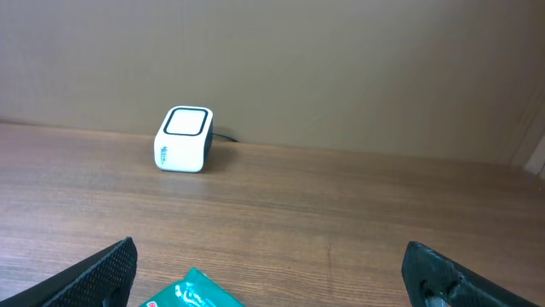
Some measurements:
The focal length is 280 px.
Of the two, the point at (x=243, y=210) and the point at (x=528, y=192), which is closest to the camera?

the point at (x=243, y=210)

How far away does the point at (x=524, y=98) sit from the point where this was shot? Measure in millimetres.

approximately 565 mm

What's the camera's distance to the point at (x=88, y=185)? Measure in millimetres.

approximately 448 mm

